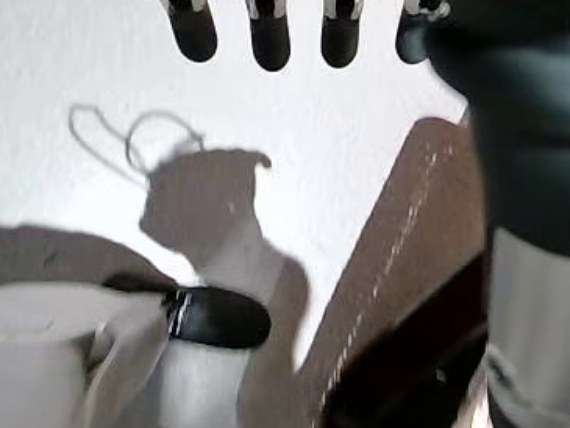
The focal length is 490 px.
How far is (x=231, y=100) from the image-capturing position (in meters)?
0.599

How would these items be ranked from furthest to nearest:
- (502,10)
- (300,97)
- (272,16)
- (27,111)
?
(300,97)
(27,111)
(272,16)
(502,10)

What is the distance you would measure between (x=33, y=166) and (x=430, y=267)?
0.494m

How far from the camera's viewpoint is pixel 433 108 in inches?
25.65

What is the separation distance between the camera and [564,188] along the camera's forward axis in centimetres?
6.4

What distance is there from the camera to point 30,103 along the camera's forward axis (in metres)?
0.550

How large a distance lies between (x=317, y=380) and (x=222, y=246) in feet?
0.652

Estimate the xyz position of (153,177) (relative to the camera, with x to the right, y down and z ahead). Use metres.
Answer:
(-0.155, -0.044, 0.574)

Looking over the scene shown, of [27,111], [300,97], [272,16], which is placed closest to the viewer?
[272,16]

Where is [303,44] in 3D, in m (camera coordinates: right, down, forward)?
(0.024, -0.219, 0.622)

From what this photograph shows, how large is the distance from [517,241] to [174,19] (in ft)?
0.402

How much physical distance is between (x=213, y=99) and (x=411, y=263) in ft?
1.067

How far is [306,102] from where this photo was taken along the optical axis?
618mm

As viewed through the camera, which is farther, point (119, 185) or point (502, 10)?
point (119, 185)

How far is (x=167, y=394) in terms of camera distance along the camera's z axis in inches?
22.31

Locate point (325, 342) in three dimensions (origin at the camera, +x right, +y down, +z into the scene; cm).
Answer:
(4.9, 15.7, 60.4)

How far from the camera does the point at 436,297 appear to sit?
602mm

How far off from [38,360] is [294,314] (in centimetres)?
37.7

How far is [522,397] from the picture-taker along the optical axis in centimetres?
9.1

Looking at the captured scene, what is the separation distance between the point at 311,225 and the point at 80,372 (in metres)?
0.378

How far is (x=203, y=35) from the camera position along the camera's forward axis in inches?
6.26

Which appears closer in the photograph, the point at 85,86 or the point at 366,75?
the point at 85,86
